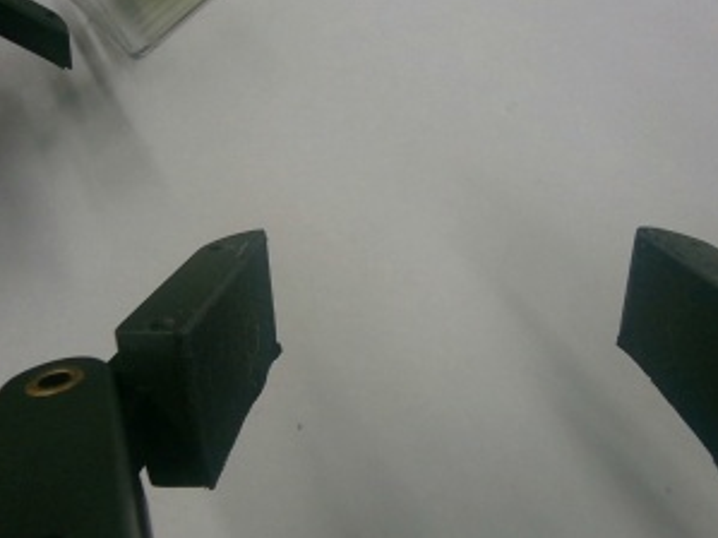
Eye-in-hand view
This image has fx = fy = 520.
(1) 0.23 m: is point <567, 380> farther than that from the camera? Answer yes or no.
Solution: No
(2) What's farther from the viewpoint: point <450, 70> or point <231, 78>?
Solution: point <231, 78>
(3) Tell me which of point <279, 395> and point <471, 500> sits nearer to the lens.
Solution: point <471, 500>
